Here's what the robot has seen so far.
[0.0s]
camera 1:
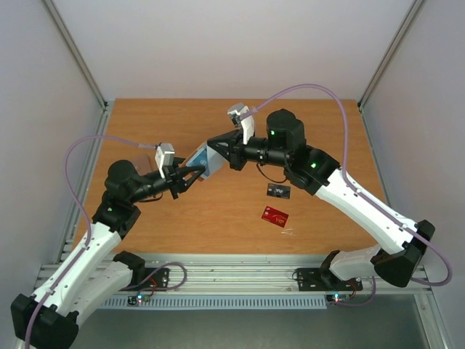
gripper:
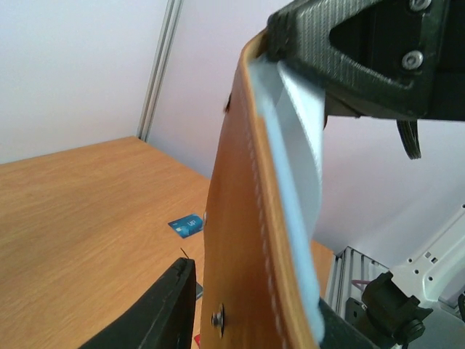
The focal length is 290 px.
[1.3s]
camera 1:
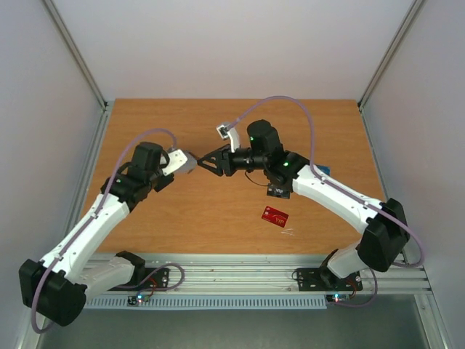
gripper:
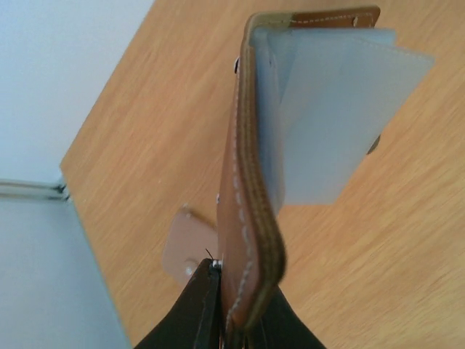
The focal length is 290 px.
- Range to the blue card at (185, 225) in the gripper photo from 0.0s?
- 626 millimetres.
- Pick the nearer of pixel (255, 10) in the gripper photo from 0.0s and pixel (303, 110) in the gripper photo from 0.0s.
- Pixel (303, 110) in the gripper photo from 0.0s.
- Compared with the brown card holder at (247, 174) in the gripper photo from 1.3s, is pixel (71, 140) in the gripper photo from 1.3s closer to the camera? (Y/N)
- N.
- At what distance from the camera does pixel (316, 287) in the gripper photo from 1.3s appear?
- 263 millimetres.
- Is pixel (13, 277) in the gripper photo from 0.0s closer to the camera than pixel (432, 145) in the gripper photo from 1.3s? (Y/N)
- N.
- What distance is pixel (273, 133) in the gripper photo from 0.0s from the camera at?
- 78 millimetres.
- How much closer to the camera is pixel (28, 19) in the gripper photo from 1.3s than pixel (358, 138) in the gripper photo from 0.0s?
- 305 millimetres.
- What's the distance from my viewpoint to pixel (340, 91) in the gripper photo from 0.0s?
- 100 millimetres.
